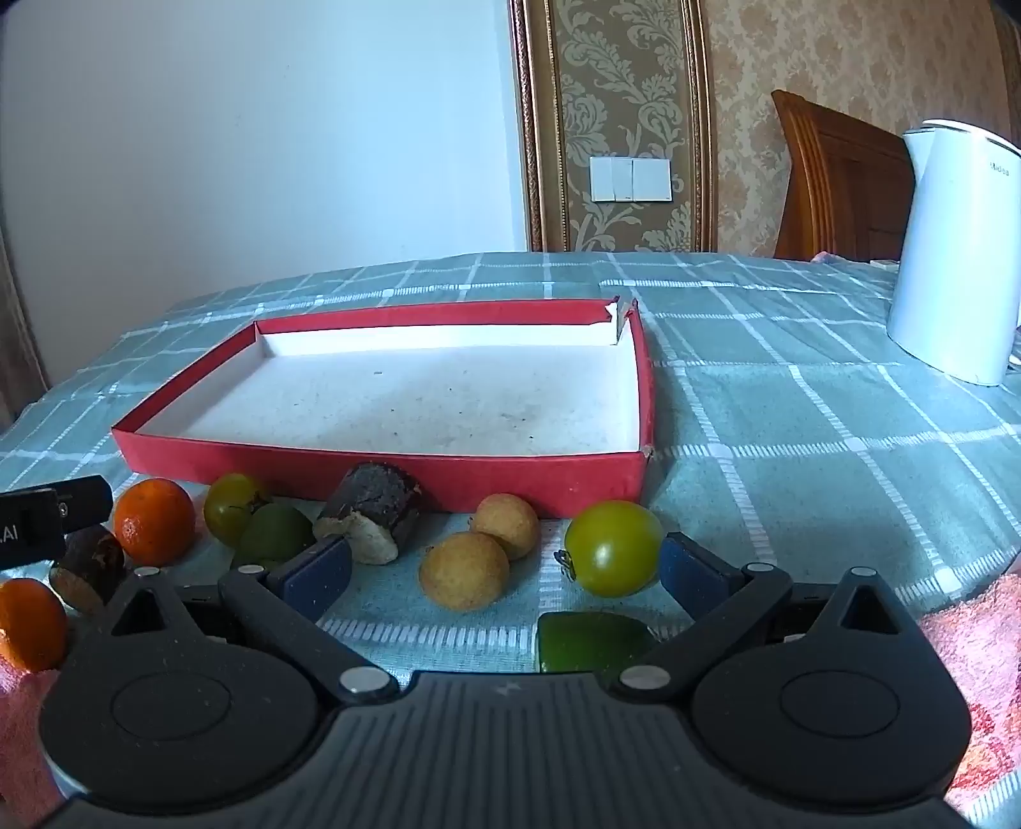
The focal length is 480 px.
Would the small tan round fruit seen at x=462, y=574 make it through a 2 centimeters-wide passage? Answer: No.
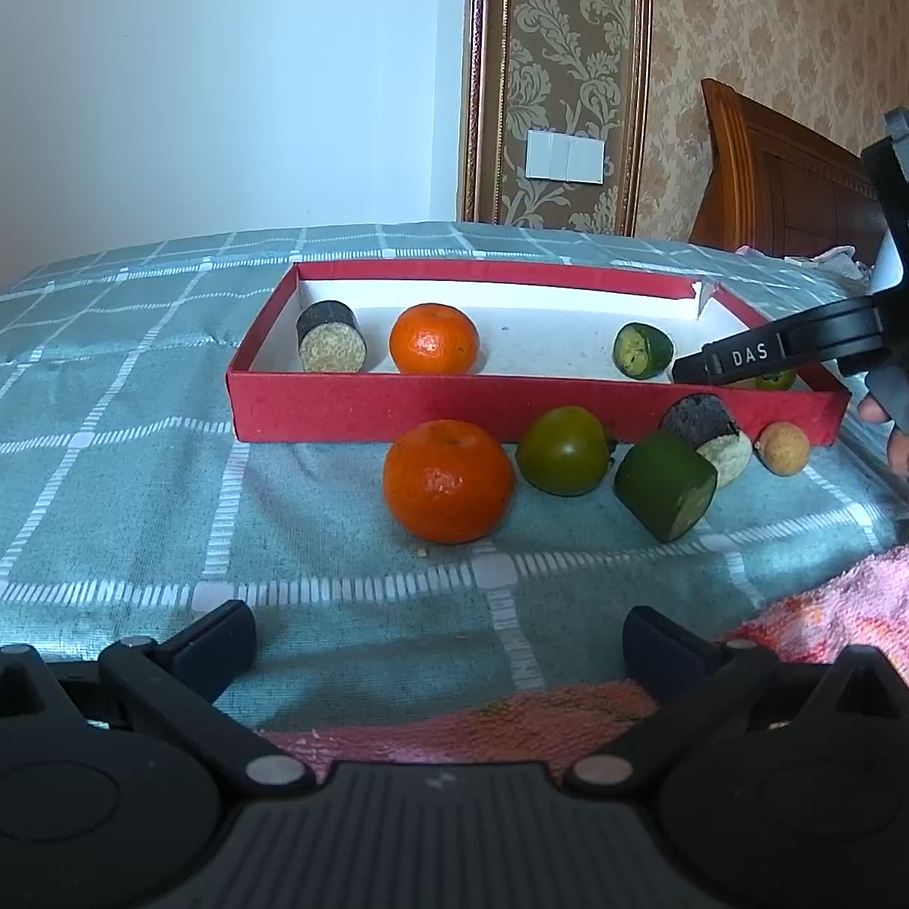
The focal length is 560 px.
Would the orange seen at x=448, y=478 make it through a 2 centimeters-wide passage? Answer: No.
